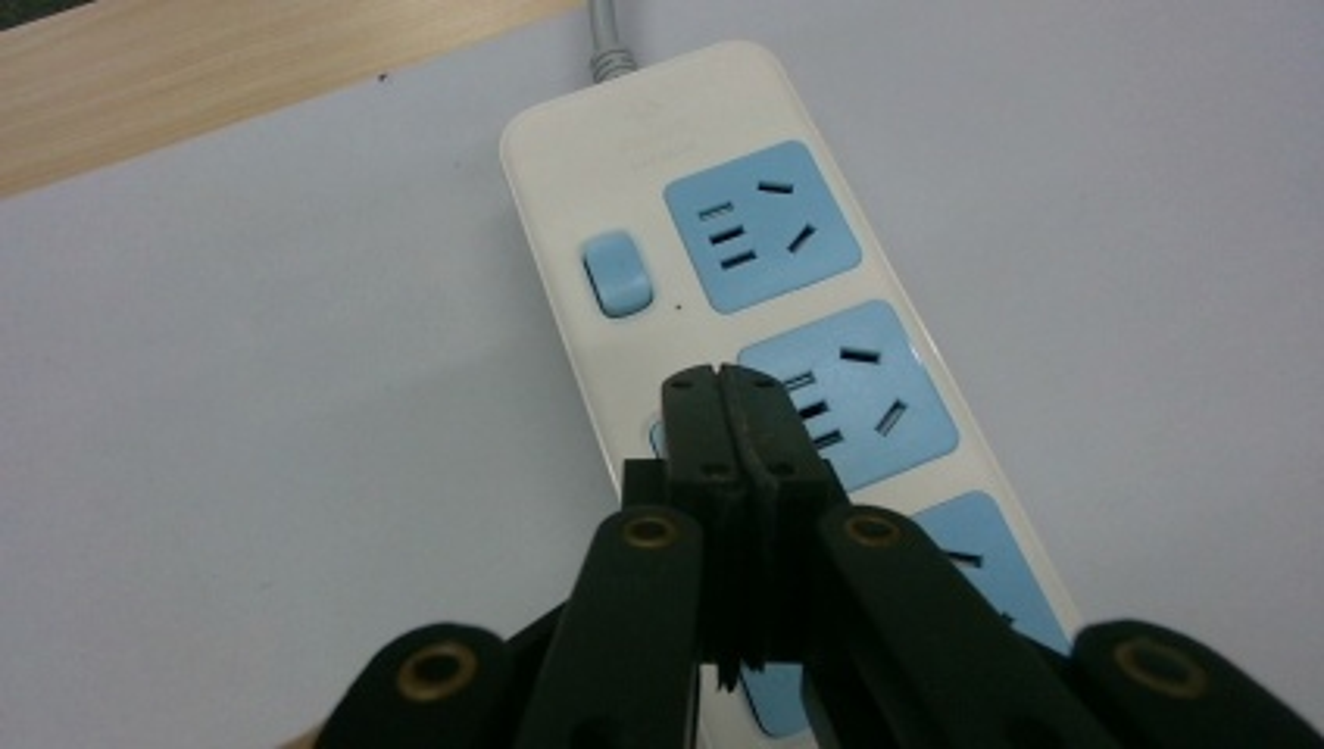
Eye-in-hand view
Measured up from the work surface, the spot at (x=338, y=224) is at 0.0 centimeters.
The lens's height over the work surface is 15.9 centimeters.
